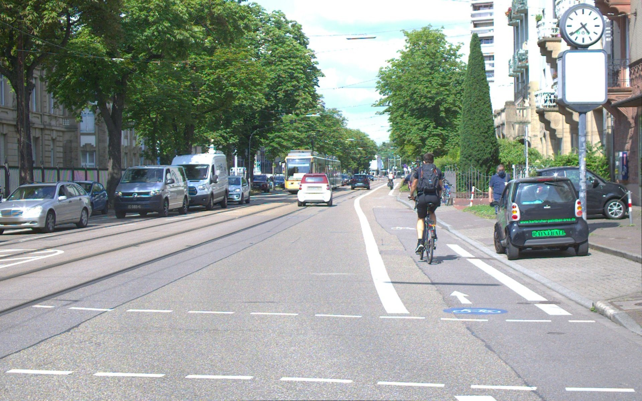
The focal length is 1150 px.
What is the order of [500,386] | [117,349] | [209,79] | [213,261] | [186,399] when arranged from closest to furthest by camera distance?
[186,399] → [500,386] → [117,349] → [213,261] → [209,79]

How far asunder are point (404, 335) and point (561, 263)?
30.1 feet

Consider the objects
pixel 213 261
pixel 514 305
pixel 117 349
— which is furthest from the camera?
pixel 213 261

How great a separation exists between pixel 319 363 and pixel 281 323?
245cm

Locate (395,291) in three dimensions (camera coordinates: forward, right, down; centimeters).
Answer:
(1499, 100, 124)

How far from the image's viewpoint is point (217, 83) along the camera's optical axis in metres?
69.5

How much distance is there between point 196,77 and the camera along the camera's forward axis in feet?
210

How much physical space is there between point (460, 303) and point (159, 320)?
390cm

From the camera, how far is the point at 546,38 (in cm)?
6903

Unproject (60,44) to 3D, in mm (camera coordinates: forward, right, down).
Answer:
(44687, -10101, -5889)

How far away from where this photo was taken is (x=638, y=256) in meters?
19.8

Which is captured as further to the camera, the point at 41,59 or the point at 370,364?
the point at 41,59

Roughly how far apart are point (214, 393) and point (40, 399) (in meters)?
1.17

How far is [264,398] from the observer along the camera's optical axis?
25.4 ft

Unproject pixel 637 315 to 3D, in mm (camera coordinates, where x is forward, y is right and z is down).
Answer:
(12159, 3379, 1254)

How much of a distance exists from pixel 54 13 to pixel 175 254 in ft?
71.3

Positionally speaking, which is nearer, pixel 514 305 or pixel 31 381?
pixel 31 381

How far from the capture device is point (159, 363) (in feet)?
30.2

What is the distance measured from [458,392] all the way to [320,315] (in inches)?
175

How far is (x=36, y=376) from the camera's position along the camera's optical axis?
8565mm

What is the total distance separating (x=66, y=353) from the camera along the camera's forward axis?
381 inches

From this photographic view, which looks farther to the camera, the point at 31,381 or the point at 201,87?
the point at 201,87

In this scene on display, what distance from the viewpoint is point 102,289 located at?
14.7m
